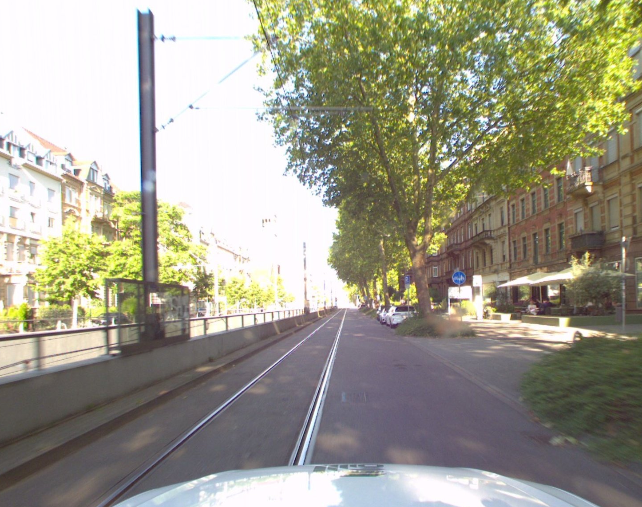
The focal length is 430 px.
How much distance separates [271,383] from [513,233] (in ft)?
126

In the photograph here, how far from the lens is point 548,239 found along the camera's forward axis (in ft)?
113

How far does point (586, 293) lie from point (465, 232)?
126 feet

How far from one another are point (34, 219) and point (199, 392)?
4511 centimetres

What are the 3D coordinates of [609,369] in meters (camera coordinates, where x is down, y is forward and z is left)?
(1.35, 4.79, -3.41)

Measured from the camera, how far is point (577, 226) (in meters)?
29.6

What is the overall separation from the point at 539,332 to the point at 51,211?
47681 mm

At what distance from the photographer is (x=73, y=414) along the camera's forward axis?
5.47 metres

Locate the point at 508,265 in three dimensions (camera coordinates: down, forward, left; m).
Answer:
(1.21, 42.46, -18.91)

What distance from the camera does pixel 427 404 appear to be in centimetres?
623

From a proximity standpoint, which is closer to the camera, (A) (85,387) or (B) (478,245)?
(A) (85,387)

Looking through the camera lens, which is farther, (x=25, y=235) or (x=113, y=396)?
(x=25, y=235)

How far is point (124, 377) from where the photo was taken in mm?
6774

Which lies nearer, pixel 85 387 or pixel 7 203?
pixel 85 387

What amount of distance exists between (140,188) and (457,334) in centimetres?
1342

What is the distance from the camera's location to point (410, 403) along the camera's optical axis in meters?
6.32

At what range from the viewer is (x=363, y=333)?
21.8 m

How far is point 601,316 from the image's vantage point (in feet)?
63.6

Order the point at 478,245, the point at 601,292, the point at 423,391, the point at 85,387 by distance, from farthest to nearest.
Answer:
the point at 478,245 > the point at 601,292 > the point at 423,391 > the point at 85,387

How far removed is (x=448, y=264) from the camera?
223 feet

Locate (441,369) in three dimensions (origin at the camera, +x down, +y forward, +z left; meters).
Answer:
(2.65, 9.57, -2.79)

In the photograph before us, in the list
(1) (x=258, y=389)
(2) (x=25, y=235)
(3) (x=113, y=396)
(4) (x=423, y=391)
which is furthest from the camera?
(2) (x=25, y=235)

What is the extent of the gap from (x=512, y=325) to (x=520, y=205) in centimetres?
2216
